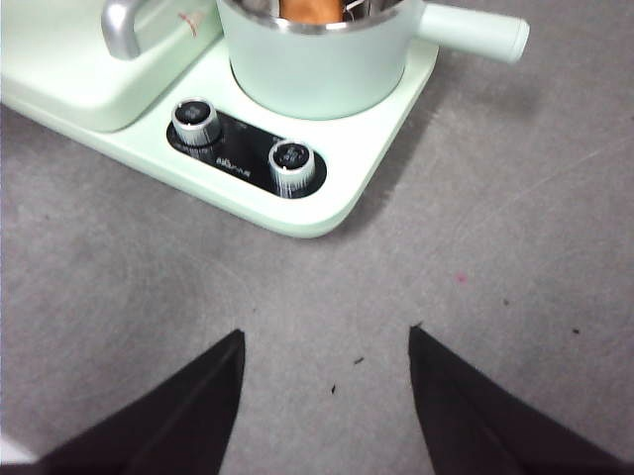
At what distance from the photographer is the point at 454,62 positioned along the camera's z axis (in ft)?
1.582

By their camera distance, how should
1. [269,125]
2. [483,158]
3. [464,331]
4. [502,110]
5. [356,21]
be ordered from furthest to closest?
1. [502,110]
2. [483,158]
3. [269,125]
4. [464,331]
5. [356,21]

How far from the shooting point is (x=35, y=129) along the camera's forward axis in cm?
42.8

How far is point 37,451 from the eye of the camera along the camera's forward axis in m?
0.294

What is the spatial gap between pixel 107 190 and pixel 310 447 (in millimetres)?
275

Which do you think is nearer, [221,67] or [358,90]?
[358,90]

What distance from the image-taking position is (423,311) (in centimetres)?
34.5

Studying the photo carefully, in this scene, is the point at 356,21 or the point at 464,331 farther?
the point at 464,331

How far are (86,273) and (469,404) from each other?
34.9cm

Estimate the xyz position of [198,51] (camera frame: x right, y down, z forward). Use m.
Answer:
(-0.111, -0.162, 0.393)

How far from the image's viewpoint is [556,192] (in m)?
0.400

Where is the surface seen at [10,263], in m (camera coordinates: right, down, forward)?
(-0.253, 0.022, 0.360)

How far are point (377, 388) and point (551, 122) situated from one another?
31.4cm

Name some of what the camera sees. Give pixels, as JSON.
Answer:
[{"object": "potato", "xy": [311, 9]}]

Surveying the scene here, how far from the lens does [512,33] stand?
12.61 inches

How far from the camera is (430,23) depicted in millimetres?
335

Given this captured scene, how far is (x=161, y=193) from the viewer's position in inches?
15.53

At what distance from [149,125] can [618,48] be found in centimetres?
50.2
